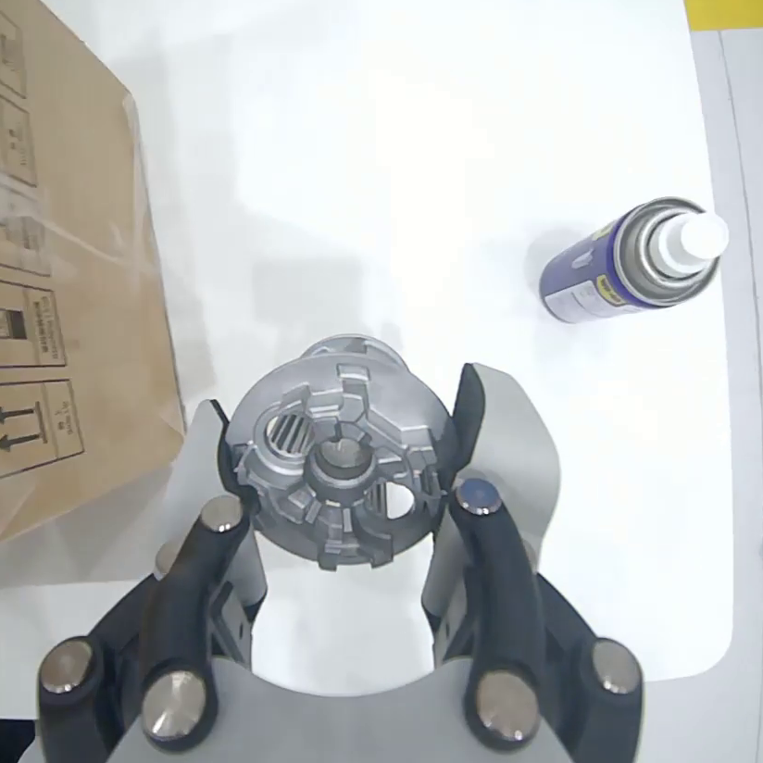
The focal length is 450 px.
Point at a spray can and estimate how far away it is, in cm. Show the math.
Position in the image: (623, 260)
Opposite edges: (613, 222), (657, 308)
Apparent size = √((657 − 613)² + (308 − 222)²) = 97 px
Real size ≈ 4.3 cm
Depth = focal length × real size / apparent size = 450 × 4.3 / 97 = 19.9 cm
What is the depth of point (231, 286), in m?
0.29
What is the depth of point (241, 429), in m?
0.11
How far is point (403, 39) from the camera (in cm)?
26.4
